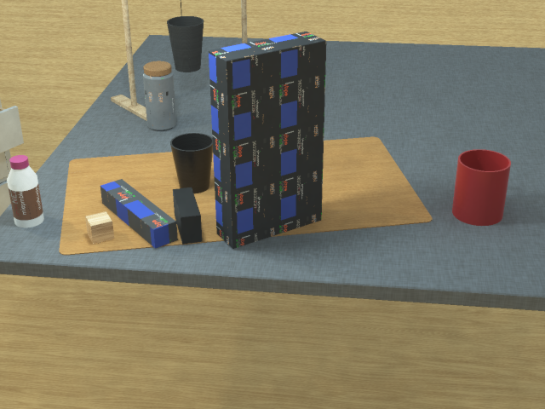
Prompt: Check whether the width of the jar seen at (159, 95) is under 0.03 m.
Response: no

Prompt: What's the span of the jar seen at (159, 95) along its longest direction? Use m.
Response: 0.15 m

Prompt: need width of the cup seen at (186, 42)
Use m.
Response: 0.07 m

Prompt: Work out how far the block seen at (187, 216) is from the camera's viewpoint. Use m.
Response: 1.35 m

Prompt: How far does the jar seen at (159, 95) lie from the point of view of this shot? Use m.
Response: 1.73 m

